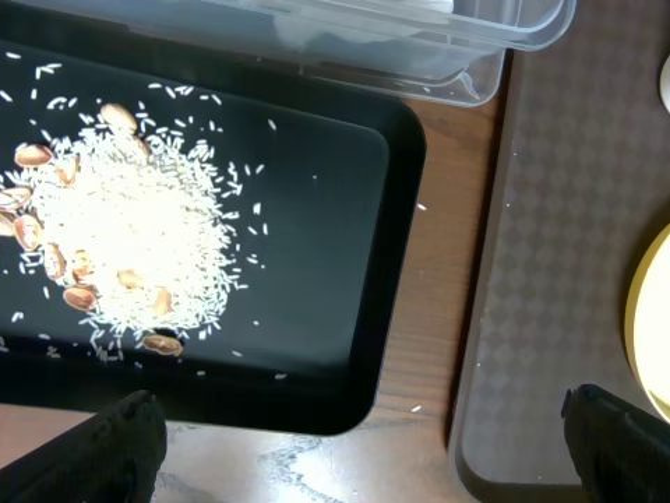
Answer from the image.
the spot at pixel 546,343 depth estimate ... 30 cm
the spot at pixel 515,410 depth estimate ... 31 cm
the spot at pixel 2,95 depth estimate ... 25 cm
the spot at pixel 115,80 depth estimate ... 25 cm
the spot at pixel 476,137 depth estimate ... 29 cm
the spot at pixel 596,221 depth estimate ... 30 cm
